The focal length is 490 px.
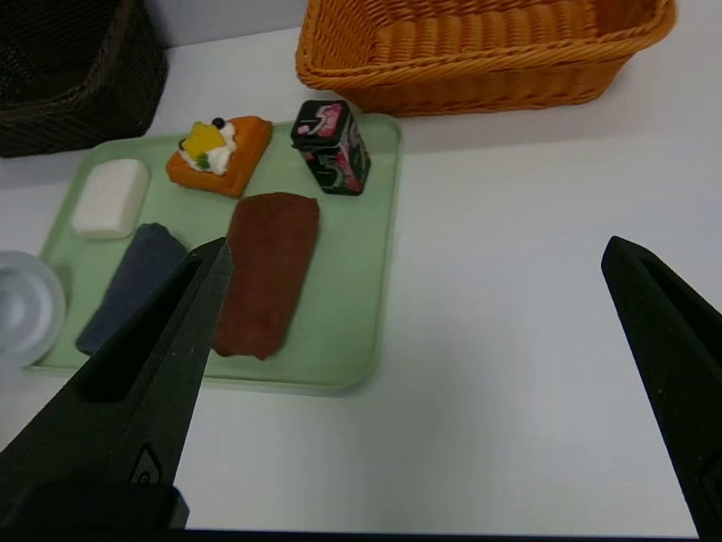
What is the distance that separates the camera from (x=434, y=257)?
0.397 m

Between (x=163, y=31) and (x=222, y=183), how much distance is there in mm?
303

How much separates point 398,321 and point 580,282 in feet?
0.451

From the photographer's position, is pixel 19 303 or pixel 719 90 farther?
pixel 19 303

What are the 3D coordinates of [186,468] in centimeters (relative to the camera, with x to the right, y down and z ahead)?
(-13.0, 14.8, 36.6)

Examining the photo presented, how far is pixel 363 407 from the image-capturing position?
352 millimetres

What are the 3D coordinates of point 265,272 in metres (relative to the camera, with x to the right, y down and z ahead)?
(-0.073, 0.001, 0.378)

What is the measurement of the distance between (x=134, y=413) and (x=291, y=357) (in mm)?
313

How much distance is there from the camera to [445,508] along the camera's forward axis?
309 mm

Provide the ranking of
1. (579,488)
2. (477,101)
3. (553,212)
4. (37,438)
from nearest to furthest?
(37,438)
(579,488)
(553,212)
(477,101)

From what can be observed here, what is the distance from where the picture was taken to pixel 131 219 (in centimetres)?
49.9

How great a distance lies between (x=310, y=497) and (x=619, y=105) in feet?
1.337

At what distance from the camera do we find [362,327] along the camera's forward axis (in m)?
0.382

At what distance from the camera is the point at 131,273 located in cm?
41.2

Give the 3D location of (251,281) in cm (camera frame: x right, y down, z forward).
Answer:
(-8.2, 0.8, 37.3)

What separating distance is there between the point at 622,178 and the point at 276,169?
311 mm

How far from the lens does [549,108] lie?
1.451 ft

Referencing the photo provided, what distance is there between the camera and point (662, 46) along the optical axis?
1.448 feet

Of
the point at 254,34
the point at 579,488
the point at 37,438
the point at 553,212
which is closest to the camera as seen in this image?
the point at 37,438

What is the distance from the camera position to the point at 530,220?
390 millimetres

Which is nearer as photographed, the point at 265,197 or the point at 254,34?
the point at 265,197

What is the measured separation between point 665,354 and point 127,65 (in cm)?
58.9

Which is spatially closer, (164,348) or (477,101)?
(164,348)
